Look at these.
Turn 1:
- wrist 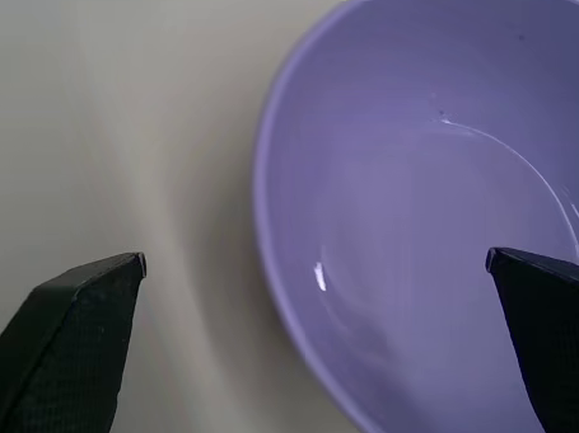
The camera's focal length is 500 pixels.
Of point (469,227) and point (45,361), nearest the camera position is point (45,361).
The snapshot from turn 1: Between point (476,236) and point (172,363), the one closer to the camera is point (172,363).
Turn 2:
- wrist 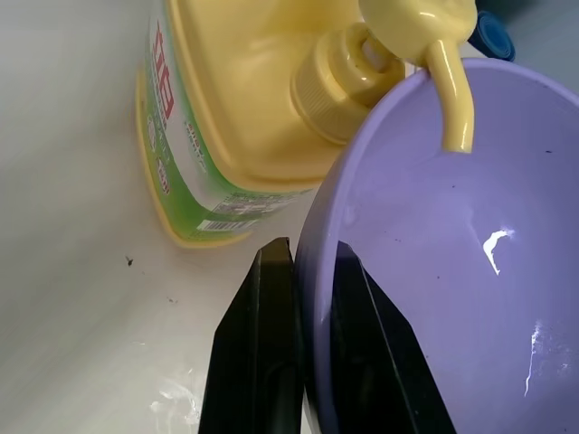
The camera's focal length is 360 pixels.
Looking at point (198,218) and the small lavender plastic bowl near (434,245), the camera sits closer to the small lavender plastic bowl near (434,245).
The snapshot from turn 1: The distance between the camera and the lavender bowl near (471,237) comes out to 165 mm.
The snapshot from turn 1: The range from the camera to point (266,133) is 106 mm.
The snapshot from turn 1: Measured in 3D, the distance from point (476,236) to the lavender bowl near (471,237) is 2 mm.
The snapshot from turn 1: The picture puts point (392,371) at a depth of 140 mm.
